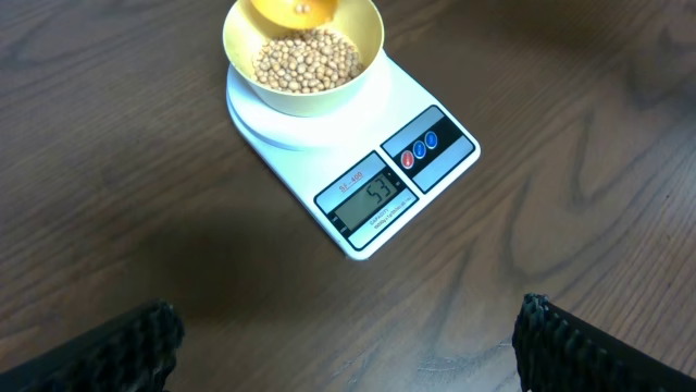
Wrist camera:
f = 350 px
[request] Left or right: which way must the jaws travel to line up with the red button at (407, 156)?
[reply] right
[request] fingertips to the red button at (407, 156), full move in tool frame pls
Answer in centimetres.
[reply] 4.7 centimeters to the right / 2.7 centimeters down / 20.9 centimeters forward
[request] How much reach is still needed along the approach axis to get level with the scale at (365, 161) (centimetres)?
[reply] 20.0 centimeters
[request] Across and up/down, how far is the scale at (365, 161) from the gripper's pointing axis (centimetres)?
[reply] 1.2 centimeters to the right / 2.9 centimeters down
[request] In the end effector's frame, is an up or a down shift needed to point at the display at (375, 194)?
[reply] down
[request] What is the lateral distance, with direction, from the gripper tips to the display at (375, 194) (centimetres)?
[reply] 2.0 centimeters to the right
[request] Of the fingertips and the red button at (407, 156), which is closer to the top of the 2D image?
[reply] the red button at (407, 156)
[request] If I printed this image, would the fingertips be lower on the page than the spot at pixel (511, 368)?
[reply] no
